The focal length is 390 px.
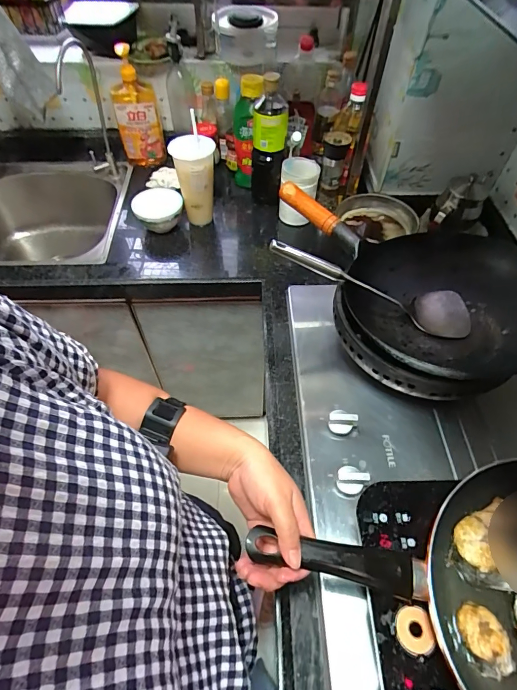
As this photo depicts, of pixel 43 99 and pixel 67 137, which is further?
pixel 67 137

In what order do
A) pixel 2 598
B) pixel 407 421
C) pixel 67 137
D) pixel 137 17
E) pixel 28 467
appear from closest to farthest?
pixel 2 598
pixel 28 467
pixel 407 421
pixel 137 17
pixel 67 137

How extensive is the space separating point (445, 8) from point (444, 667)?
900 millimetres

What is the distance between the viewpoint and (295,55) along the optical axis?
922mm

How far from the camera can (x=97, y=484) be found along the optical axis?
0.759 feet

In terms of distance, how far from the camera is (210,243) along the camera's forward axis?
0.882m

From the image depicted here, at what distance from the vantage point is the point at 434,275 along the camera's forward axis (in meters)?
0.698

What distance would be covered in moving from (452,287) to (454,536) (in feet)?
1.403

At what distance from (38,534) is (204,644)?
186 mm

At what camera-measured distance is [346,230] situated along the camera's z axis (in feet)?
2.194

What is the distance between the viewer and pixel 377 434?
625 mm

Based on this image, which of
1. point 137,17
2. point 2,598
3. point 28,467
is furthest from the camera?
point 137,17

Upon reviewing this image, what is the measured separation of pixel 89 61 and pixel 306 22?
1.753ft

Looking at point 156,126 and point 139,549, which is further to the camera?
point 156,126

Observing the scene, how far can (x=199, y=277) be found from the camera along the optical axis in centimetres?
82.5

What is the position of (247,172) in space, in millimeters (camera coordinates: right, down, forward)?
(-28, -432, 979)

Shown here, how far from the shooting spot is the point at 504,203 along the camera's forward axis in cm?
88.6

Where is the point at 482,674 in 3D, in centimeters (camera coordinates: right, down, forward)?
(20.9, 30.7, 36.3)

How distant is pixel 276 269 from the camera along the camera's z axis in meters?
0.840

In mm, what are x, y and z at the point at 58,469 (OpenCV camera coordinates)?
(-112, 70, 218)

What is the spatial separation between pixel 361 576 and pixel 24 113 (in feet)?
4.242

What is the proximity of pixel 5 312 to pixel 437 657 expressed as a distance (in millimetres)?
484

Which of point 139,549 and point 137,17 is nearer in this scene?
point 139,549
